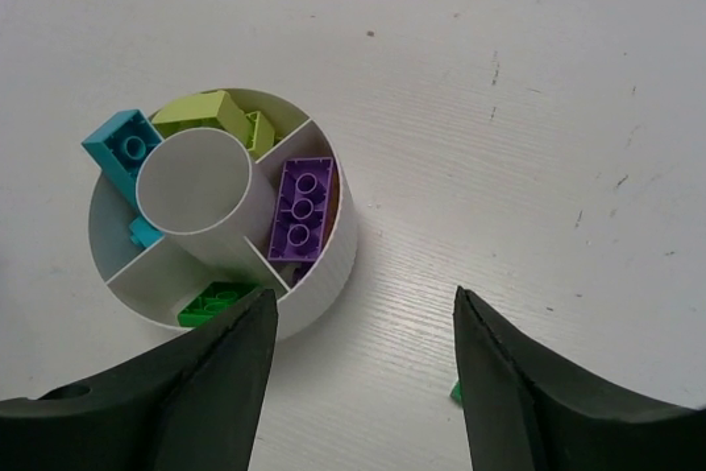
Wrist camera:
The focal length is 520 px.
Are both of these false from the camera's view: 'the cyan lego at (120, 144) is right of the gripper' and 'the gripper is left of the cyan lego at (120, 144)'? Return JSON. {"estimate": "yes"}
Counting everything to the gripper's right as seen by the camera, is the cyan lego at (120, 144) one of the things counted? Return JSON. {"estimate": "no"}
